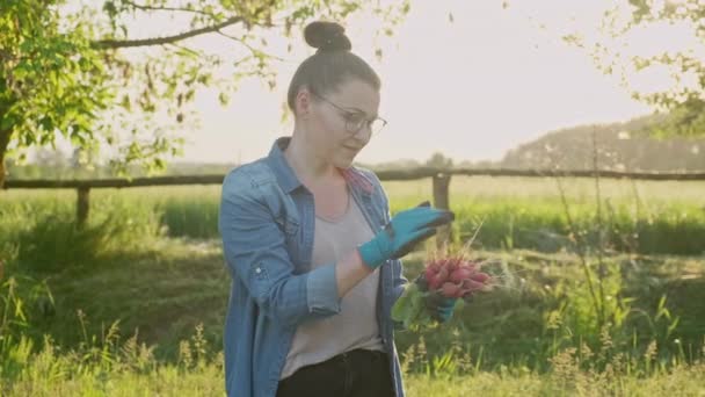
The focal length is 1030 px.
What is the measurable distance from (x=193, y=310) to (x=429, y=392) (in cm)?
374

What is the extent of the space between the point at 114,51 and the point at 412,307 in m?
7.01

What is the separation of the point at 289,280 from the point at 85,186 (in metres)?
8.91

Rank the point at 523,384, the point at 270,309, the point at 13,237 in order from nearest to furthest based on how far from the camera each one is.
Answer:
the point at 270,309 → the point at 523,384 → the point at 13,237

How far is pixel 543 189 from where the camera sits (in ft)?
49.9

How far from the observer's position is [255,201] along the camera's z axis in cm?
270

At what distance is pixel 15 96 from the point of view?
7281 millimetres

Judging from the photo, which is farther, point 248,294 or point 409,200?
point 409,200

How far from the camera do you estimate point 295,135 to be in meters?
2.84

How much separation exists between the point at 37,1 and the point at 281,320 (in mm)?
4560

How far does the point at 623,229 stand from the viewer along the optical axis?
10766 millimetres

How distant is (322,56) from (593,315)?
5.33 metres

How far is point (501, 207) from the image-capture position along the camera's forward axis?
12477mm

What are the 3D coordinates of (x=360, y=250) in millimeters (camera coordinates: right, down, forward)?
(18, 125, 2482)

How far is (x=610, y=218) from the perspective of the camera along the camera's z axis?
30.3 feet

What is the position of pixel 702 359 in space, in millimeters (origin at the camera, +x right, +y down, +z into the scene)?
(2465, 1133, 7238)

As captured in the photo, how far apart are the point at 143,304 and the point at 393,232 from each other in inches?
268

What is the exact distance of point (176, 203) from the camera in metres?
13.6

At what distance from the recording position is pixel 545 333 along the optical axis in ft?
26.2

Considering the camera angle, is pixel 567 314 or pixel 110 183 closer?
pixel 567 314

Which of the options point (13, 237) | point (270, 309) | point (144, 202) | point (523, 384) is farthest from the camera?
point (144, 202)

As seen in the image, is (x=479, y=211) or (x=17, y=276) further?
(x=479, y=211)

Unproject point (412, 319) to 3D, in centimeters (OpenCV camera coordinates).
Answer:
(16, 33, 280)
